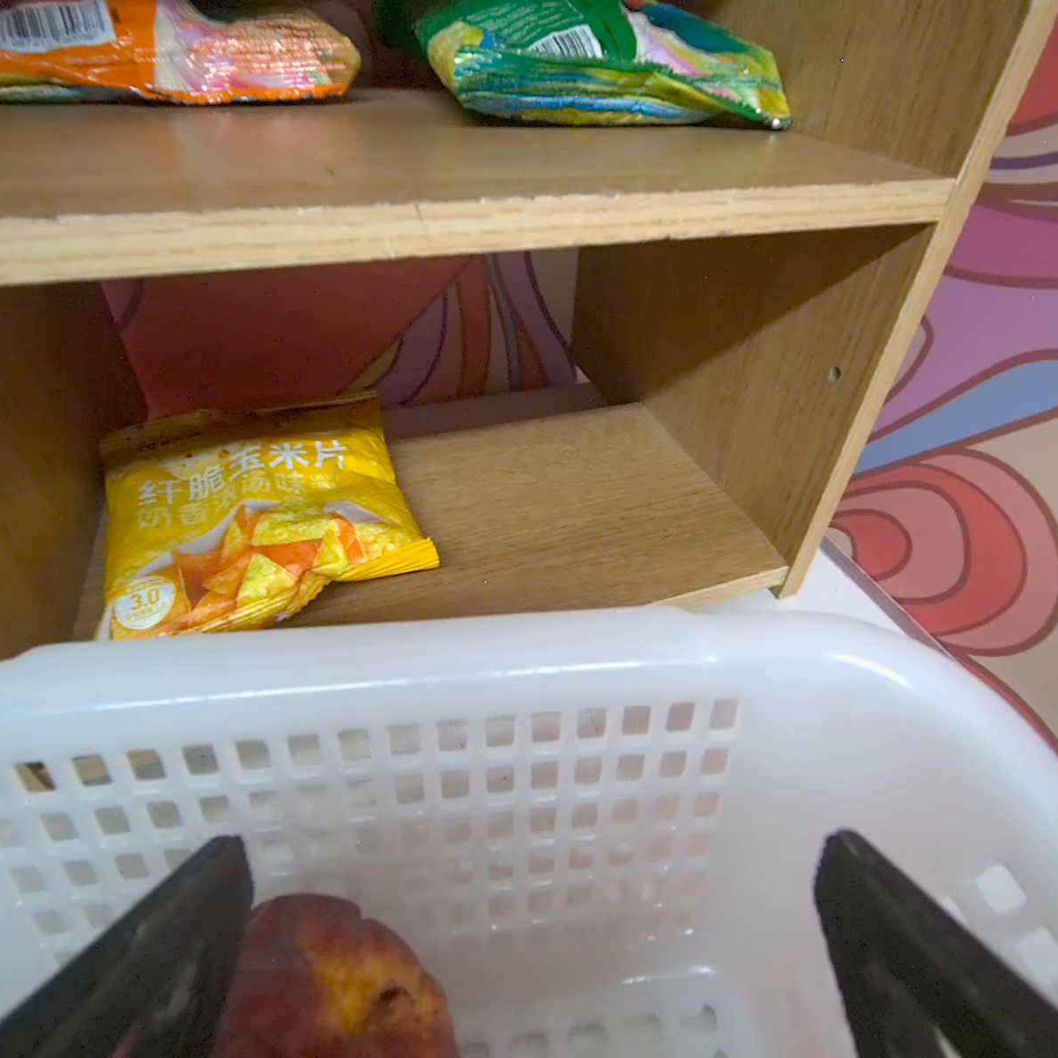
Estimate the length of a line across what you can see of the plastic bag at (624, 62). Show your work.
Actual span ≈ 13.2 cm
Edges: (427, 58), (776, 66)
Apparent span = √((776 - 427)² + (66 - 58)²) = 349 px
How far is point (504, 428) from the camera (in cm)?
35.1
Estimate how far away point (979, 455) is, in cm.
29.7
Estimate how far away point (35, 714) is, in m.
0.107
